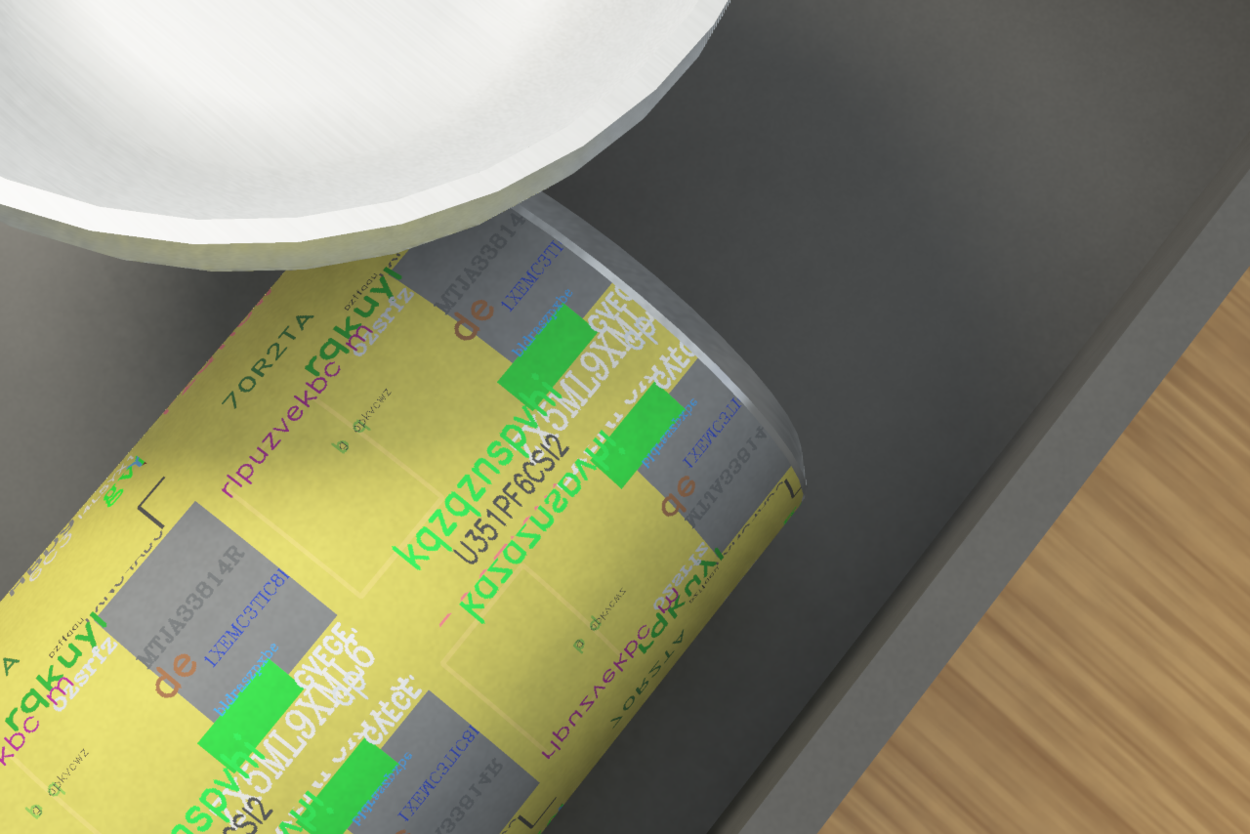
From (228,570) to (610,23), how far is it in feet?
0.278

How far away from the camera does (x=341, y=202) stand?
0.267 metres

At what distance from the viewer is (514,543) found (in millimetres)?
258

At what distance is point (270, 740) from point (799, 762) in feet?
0.201

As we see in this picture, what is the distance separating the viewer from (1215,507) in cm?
33.7

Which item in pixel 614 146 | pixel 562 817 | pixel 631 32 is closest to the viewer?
pixel 631 32

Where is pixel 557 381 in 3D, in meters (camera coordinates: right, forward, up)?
(-0.008, 0.260, 0.004)

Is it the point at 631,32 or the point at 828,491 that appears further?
the point at 828,491

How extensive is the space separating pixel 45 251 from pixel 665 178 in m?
0.097

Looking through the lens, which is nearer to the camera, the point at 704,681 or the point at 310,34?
the point at 310,34

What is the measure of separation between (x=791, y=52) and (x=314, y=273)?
105 mm

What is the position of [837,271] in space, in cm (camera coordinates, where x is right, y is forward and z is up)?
(3.3, 34.0, 2.3)

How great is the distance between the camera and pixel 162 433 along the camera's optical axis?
10.80 inches

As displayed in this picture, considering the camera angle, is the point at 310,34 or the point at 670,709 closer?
the point at 310,34

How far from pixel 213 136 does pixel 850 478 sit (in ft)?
0.372

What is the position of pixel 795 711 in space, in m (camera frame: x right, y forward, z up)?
(0.026, 0.326, -0.044)

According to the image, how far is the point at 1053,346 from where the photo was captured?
33.8cm

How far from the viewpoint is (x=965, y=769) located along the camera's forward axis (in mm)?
328

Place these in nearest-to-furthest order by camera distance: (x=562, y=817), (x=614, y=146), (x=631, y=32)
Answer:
1. (x=631, y=32)
2. (x=562, y=817)
3. (x=614, y=146)

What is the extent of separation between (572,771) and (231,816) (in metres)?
0.047

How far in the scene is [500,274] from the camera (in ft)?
0.862

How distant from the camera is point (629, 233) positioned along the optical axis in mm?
340

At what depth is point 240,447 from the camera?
0.263 meters
